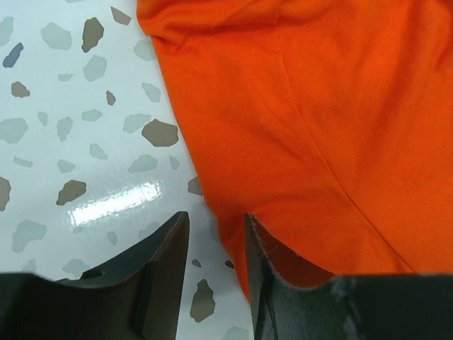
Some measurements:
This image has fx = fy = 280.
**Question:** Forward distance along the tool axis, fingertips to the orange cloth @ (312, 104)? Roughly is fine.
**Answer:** 5 cm

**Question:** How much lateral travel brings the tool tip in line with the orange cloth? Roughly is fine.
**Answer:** 5 cm right

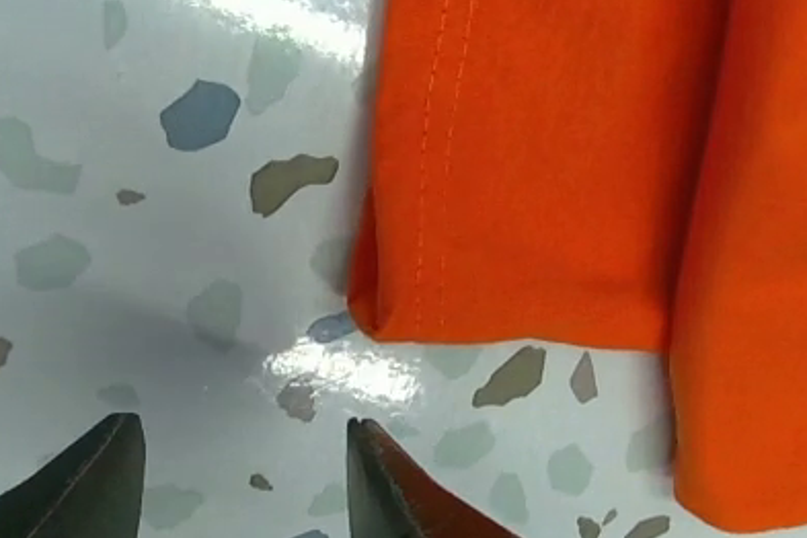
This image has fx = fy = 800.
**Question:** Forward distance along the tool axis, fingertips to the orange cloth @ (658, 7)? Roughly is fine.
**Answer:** 7 cm

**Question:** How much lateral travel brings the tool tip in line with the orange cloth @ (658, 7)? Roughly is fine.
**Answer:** 8 cm right

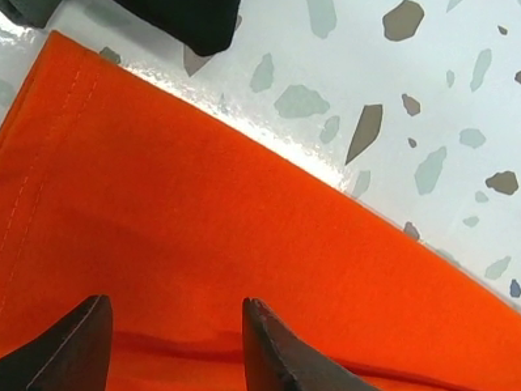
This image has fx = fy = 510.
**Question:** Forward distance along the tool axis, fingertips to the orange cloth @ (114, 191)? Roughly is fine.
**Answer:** 5 cm

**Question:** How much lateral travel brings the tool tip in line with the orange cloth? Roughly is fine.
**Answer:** 2 cm left

